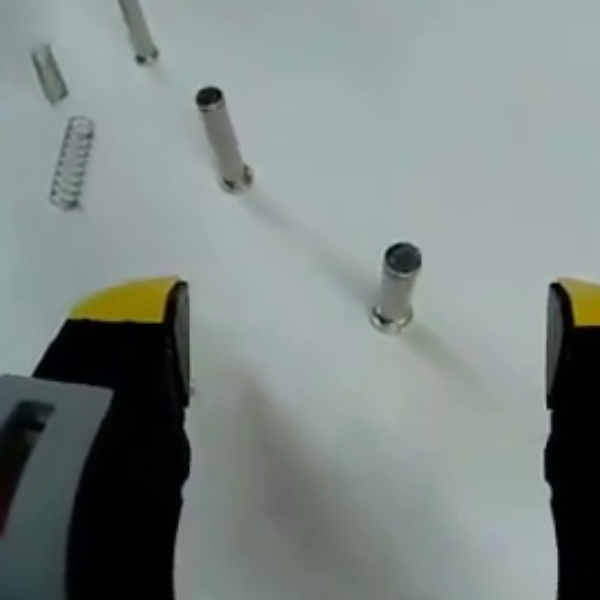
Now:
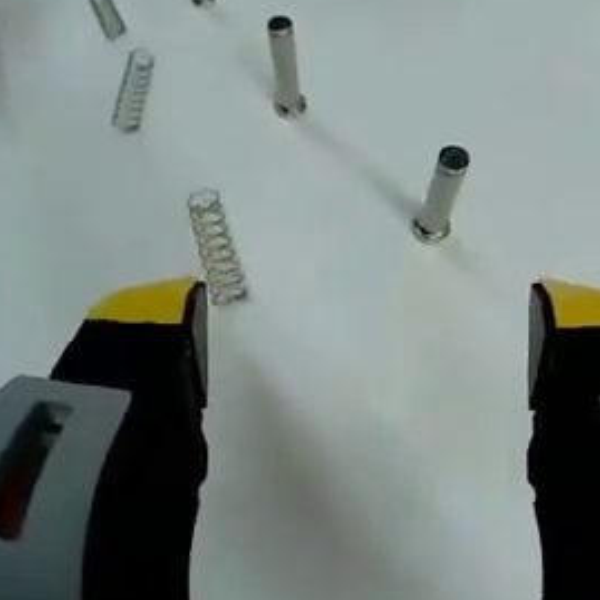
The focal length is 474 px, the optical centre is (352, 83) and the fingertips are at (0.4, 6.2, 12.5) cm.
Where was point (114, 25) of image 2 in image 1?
[56, 88]
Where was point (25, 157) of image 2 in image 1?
out of view
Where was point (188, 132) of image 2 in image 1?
[130, 207]
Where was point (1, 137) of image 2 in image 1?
out of view
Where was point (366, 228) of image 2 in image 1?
[322, 313]
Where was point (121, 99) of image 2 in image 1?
[59, 172]
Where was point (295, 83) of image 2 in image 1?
[235, 157]
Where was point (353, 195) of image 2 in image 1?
[306, 278]
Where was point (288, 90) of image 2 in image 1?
[229, 164]
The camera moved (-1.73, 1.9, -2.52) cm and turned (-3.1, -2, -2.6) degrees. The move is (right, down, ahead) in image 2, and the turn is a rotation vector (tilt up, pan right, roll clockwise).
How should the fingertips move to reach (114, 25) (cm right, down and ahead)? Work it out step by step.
Match in image 1: (56, 88)
Lens distortion: too large to triangulate
Depth ≈ 28.7 cm
Right of the camera ≈ -15.9 cm
Down from the camera ≈ -3.8 cm
From the fingertips = (right, down, depth) − fingertips = (-15.9, -3.8, 28.7) − (0.4, 6.2, 12.5) = (-16.3, -10.0, 16.2) cm
Is that point where the fingertips would close? no
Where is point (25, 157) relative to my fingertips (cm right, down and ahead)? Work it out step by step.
Match in image 1: out of view, so can't triangulate
Depth ≈ 22.0 cm
Right of the camera ≈ -18.6 cm
Down from the camera ≈ 4.2 cm
From the fingertips = (right, down, depth) − fingertips = (-18.6, 4.2, 22.0) − (0.4, 6.2, 12.5) = (-19.0, -2.0, 9.5) cm
Is that point where the fingertips would close? no
